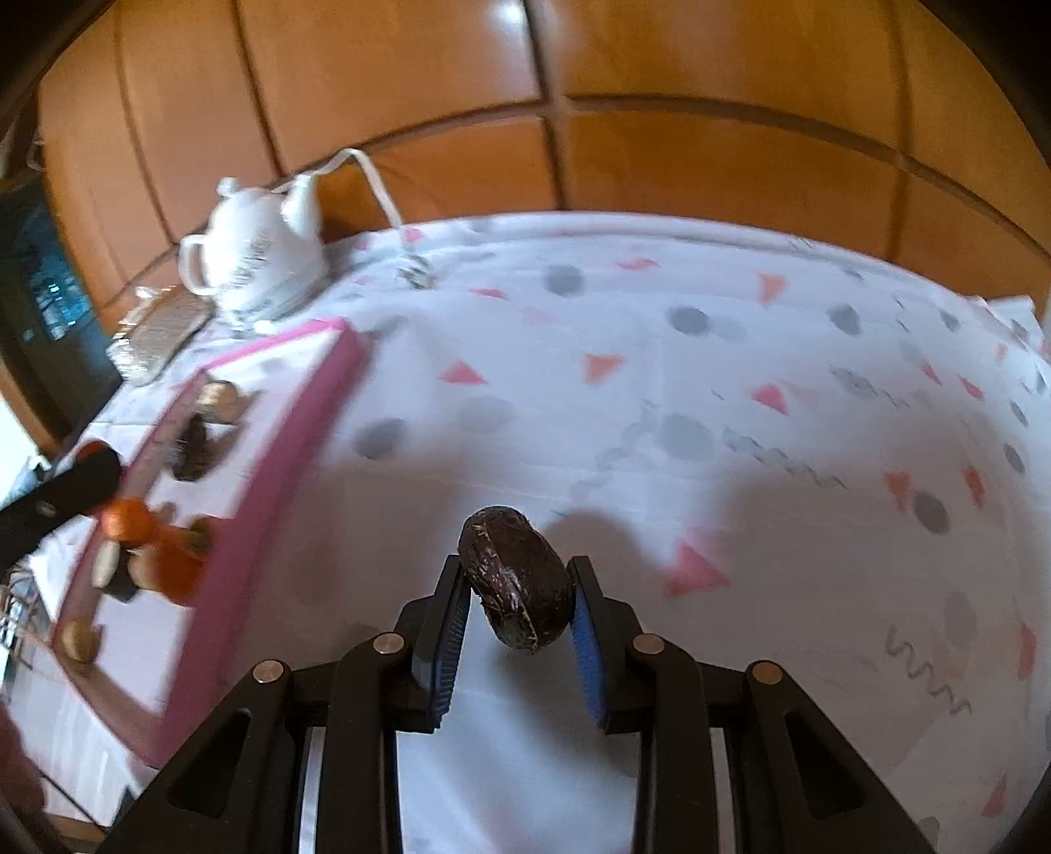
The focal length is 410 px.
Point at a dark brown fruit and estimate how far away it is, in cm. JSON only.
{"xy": [512, 567], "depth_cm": 9.9}
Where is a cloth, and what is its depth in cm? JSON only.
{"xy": [789, 449], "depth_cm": 17.3}
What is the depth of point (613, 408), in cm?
20.7
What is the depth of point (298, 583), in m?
0.16
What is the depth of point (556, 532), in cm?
16.2
